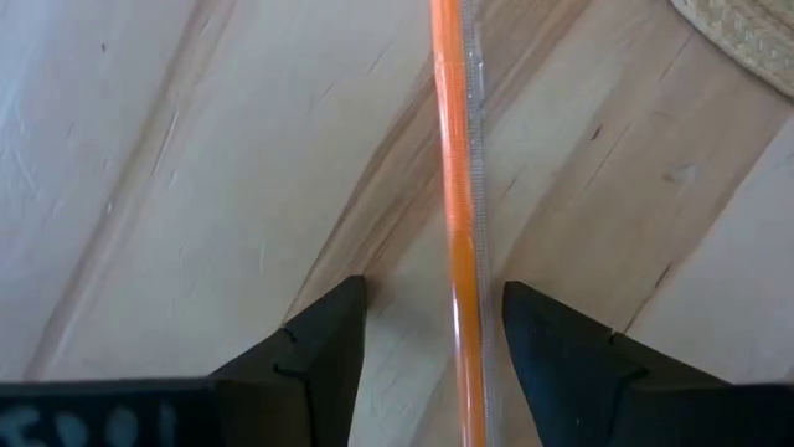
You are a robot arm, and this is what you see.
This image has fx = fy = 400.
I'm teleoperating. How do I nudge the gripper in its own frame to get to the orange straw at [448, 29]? 0.3cm to the right, 6.9cm up and 2.3cm forward.
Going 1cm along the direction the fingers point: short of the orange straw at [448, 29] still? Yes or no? Yes.
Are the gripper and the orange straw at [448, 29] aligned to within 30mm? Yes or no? No.
